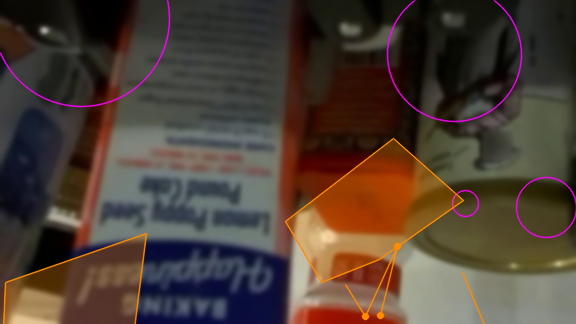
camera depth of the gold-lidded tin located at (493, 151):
194 mm.
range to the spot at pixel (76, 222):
229 mm.
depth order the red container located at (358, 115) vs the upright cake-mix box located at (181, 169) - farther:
The red container.
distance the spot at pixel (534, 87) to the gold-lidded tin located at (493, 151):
26 mm.
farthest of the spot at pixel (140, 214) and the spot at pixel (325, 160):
The spot at pixel (325, 160).
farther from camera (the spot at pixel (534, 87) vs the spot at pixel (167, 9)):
The spot at pixel (534, 87).
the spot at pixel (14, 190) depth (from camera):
167 mm.
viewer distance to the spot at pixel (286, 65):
132 mm.
